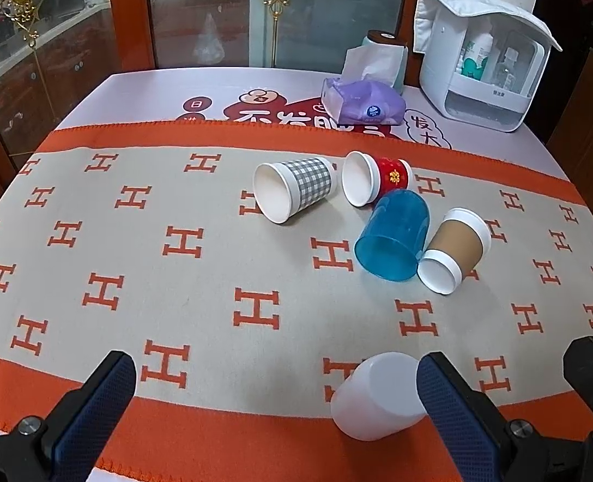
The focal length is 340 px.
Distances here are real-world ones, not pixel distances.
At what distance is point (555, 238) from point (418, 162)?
0.285 meters

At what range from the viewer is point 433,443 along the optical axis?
0.256m

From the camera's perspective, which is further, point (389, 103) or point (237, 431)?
point (389, 103)

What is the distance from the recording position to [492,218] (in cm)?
46.3

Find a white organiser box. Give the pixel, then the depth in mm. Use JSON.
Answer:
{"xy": [481, 60], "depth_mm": 545}

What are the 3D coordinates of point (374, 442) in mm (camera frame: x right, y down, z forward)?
(73, 178, 255)

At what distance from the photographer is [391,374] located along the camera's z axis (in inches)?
8.28

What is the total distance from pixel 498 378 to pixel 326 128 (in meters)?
0.461

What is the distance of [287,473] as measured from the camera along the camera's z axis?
0.763ft

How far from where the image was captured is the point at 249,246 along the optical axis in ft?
1.246

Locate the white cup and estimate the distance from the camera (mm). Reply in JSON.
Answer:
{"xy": [377, 395], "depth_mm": 201}

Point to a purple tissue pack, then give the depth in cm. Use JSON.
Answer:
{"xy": [361, 101], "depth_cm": 54.8}

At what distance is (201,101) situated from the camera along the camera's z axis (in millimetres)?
598

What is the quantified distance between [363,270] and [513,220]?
0.306 meters

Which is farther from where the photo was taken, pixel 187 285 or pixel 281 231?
pixel 281 231

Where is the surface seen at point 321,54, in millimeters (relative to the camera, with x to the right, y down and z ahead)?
(69, -469, 750)

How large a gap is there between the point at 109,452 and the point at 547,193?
80.4 centimetres

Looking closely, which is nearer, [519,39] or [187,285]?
[187,285]

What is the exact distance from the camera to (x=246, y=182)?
0.448 metres

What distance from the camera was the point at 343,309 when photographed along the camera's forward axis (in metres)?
0.340
